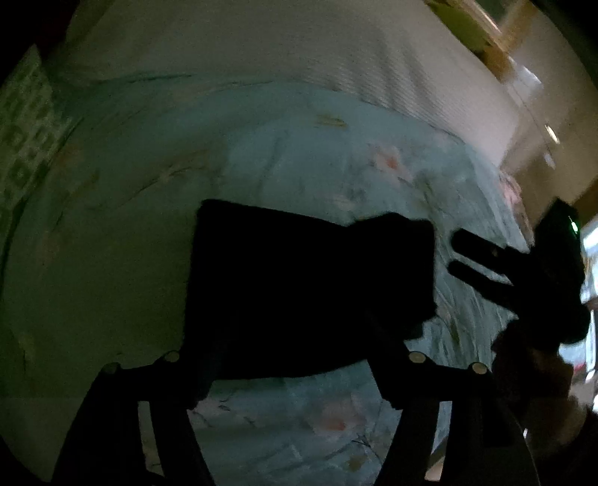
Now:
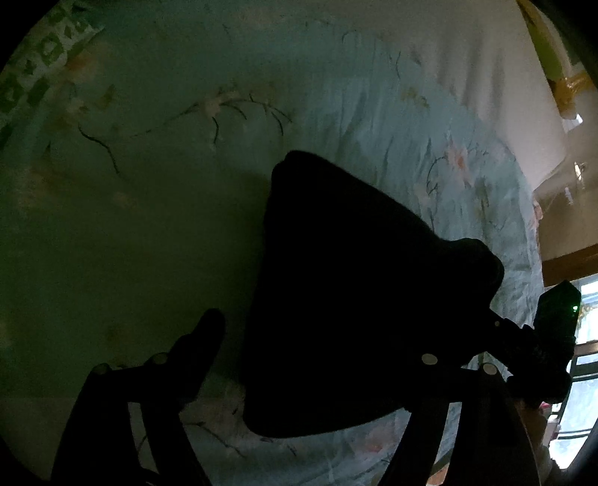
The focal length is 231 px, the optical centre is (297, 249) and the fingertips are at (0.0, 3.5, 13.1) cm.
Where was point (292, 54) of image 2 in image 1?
[215, 120]
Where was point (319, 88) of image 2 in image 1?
[238, 141]
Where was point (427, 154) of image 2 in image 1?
[349, 167]
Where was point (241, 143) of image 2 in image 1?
[185, 198]
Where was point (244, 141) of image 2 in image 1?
[187, 197]
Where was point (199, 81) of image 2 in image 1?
[154, 160]
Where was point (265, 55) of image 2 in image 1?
[195, 128]
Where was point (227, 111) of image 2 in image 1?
[175, 178]
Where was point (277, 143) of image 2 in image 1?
[209, 194]
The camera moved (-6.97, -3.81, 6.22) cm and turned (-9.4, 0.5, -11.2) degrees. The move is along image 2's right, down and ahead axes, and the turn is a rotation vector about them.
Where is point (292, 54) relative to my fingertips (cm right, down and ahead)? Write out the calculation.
Match in image 1: (215, 120)
Lens distortion: too large to triangulate
Depth by eye ≈ 19.2 cm
Right of the camera ≈ -0.6 cm
Down from the camera ≈ -22.0 cm
From the fingertips = (right, down, depth) - fingertips = (-0.6, -22.0, 19.2) - (0.0, 3.5, 13.1) = (-0.6, -25.5, 6.1) cm
Between the fingers? no
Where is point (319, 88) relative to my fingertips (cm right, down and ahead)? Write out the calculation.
Match in image 1: (238, 141)
Lens distortion: too large to triangulate
Depth by eye ≈ 19.8 cm
Right of the camera ≈ 2.3 cm
Down from the camera ≈ -16.9 cm
From the fingertips = (right, down, depth) - fingertips = (2.3, -16.9, 19.8) - (0.0, 3.5, 13.1) = (2.3, -20.4, 6.7) cm
Between the fingers? no
